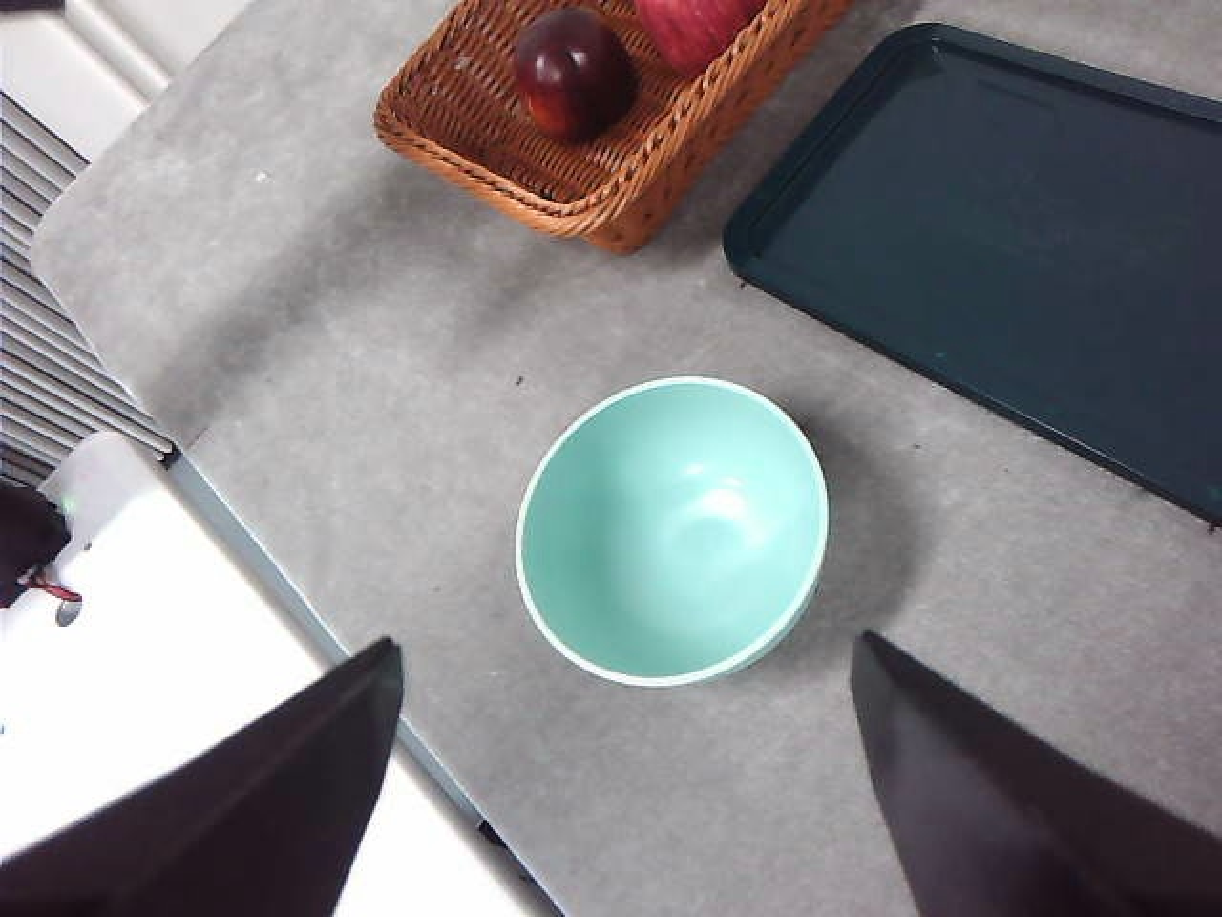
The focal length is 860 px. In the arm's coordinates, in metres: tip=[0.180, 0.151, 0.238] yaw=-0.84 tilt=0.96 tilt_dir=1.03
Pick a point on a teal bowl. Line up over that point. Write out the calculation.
Teal bowl: at (674, 528)
Where the gripper would land: (868, 839)
Error right in the image ≈ -0.063 m
Error up in the image ≈ 0.124 m
Image right, in the arm's axes = (cos(yaw), sin(yaw)) = (cos(-0.84), sin(-0.84)) = (0.667, -0.745)
Image up, in the arm's axes = (-sin(yaw), cos(yaw)) = (0.745, 0.667)
Move = error right × image right + error up × image up = -0.063 × (0.667, -0.745) + 0.124 × (0.745, 0.667) = (0.050, 0.130) m
New position = tip + move = (0.180, 0.151) + (0.050, 0.130) = (0.230, 0.281) m
Distance to move = √(0.050² + 0.130²) = 0.139 m
Lined up to begin with (within 0.02 m)? 0.139 ≥ 0.02, so no
